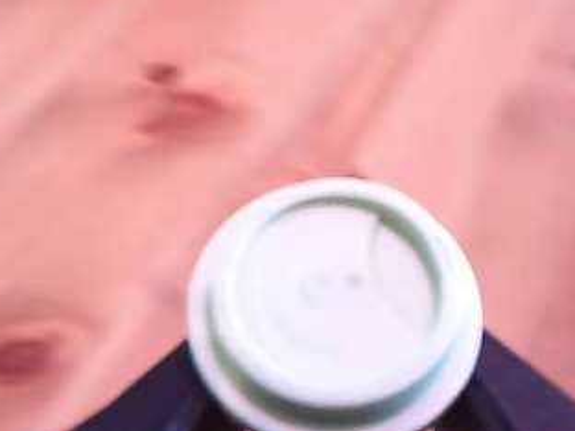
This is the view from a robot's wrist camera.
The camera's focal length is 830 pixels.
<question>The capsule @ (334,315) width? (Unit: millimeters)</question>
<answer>Something like 32 millimeters.</answer>
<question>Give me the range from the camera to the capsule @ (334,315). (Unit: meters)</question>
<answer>It's 0.090 meters away.</answer>
